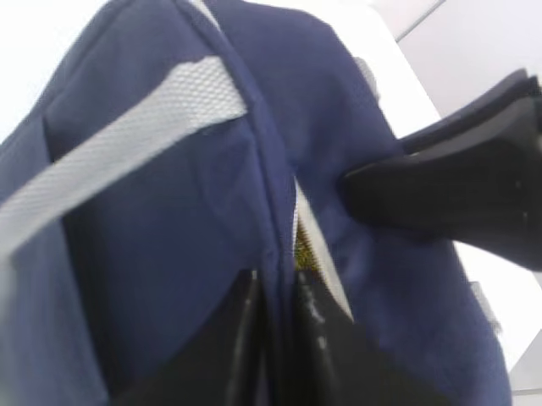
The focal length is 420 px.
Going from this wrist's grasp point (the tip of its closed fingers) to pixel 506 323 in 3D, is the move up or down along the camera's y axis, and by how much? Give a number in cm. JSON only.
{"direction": "down", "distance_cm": 15.6}

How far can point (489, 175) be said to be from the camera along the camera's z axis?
117 mm

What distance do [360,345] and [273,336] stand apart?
26 mm

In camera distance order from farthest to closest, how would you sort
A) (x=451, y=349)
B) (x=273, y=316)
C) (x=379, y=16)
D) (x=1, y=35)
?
(x=379, y=16) > (x=1, y=35) > (x=451, y=349) > (x=273, y=316)

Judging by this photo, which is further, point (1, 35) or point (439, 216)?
point (1, 35)

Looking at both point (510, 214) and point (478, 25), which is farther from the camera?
point (478, 25)

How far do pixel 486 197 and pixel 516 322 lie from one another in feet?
1.998

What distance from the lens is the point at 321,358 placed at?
0.075m

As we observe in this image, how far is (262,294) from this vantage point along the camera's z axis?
0.336 ft

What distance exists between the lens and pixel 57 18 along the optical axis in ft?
1.306

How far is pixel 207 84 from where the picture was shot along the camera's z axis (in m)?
0.110

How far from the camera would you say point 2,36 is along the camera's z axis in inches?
14.15

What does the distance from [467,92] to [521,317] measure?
0.459 meters

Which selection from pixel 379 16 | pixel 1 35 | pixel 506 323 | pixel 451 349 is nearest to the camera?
pixel 451 349

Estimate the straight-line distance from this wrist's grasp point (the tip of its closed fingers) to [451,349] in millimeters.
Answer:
67

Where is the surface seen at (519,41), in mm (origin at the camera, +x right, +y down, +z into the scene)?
(465, -276, 786)

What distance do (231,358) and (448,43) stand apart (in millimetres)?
945

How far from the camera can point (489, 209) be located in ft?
0.394

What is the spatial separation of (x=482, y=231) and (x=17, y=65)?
38.0 centimetres

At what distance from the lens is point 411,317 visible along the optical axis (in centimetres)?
15.0

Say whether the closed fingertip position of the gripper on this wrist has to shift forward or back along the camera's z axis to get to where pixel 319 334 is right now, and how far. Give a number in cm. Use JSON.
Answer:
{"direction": "back", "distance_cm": 3.7}

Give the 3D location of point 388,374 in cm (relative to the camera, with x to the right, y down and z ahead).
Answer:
(1.9, 3.1, 6.9)

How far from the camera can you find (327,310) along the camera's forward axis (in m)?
0.091

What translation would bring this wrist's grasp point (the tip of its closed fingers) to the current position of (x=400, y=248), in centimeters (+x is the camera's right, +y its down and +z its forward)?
(4.4, -1.4, 3.2)

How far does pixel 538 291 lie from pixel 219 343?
2.549 feet

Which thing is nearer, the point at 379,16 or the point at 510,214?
the point at 510,214

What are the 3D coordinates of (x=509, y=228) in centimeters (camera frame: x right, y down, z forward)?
(6.8, 1.1, 12.0)
